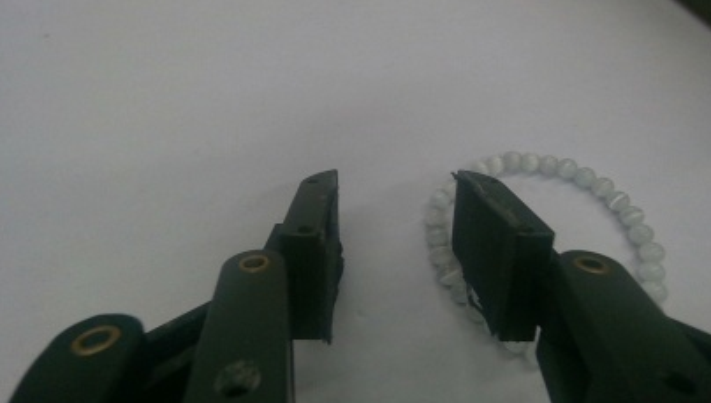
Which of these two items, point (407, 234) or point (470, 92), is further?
point (470, 92)

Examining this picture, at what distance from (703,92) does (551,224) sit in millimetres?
86

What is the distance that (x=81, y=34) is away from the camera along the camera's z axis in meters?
0.16

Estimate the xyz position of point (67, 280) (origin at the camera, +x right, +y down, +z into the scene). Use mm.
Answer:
(-81, 22, 108)

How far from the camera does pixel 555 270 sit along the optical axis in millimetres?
67

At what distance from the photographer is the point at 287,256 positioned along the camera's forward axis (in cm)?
7.1

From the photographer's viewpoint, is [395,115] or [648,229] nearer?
[648,229]

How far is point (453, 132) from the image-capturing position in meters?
0.13

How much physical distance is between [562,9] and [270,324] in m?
0.18

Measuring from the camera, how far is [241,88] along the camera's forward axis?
141mm

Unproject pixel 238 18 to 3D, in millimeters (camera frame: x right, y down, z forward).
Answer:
(-49, -77, 160)

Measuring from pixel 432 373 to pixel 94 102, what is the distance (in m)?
0.15

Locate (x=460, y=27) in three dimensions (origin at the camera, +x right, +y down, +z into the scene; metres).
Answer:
(0.043, -0.072, 0.155)

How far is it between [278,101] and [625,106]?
0.12m

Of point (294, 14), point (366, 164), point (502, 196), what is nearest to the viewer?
point (502, 196)

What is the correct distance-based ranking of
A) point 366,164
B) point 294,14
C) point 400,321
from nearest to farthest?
point 400,321
point 366,164
point 294,14

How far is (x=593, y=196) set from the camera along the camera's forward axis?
117 mm

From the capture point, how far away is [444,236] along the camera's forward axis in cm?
11.0

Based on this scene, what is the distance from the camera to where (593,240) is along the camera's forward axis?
11.0 cm

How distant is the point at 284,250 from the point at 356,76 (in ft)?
0.30

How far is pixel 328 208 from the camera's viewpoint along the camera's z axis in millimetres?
81

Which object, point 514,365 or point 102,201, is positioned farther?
point 102,201
